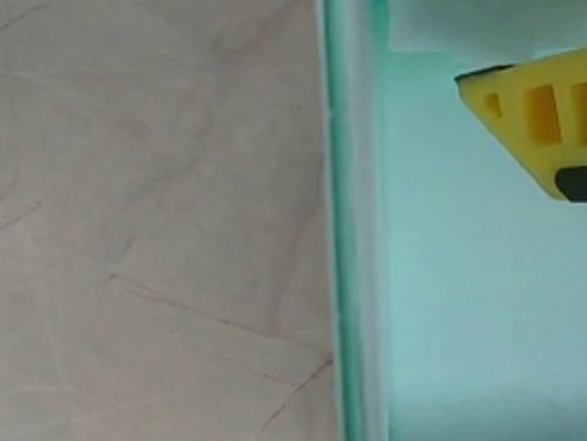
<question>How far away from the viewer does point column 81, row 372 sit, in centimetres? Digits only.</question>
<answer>20.4</answer>
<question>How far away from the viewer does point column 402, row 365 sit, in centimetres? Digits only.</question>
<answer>21.5</answer>
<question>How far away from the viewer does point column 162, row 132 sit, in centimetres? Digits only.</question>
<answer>21.4</answer>
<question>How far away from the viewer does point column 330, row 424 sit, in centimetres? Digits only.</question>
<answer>21.7</answer>
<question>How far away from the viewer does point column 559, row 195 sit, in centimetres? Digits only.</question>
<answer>15.2</answer>
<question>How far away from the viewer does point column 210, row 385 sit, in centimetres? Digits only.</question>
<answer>21.1</answer>
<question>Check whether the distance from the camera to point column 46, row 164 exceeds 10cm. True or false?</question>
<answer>True</answer>
